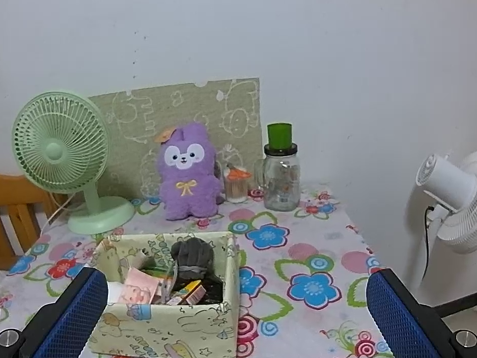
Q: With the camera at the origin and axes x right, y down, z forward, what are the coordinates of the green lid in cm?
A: (8.8, -9.9, 63.1)
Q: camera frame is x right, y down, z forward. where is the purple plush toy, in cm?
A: (-10.1, 1.8, 66.7)
